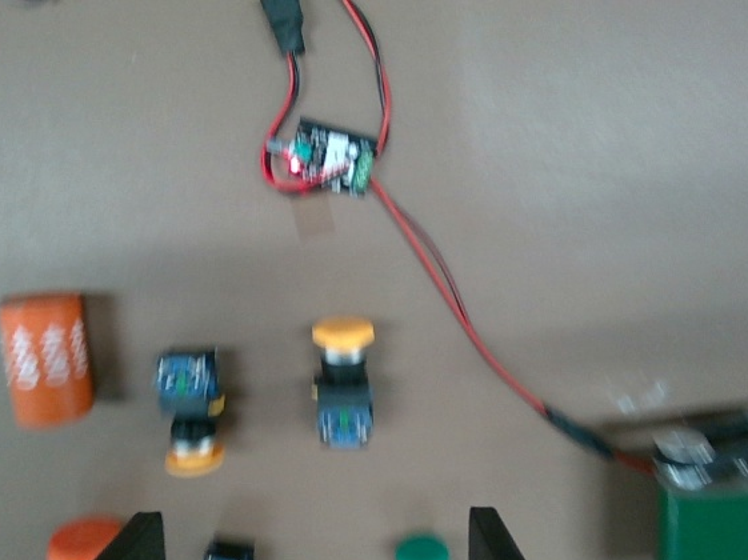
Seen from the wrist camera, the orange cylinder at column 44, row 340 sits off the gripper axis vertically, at four centimetres up.
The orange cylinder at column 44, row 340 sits thirty-two centimetres from the camera.
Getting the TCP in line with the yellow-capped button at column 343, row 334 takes zero centimetres to the right and four centimetres up.
